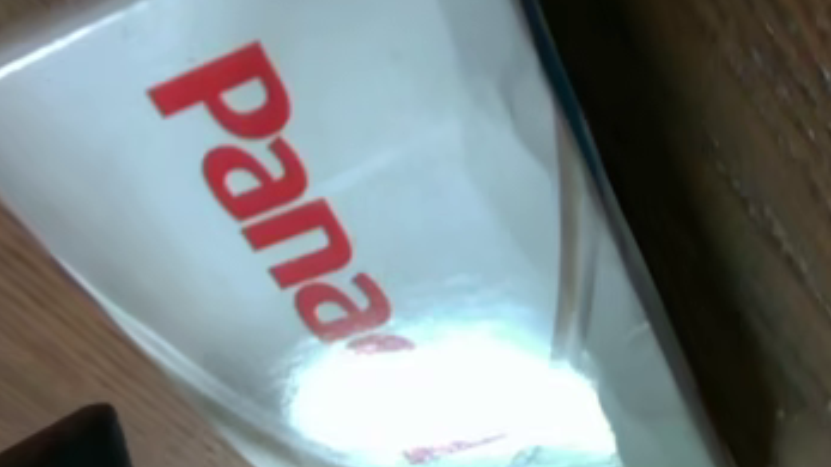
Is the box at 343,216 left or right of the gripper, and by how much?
For the fingers to line up with the box at 343,216, the hand should shift 1.4 cm left.
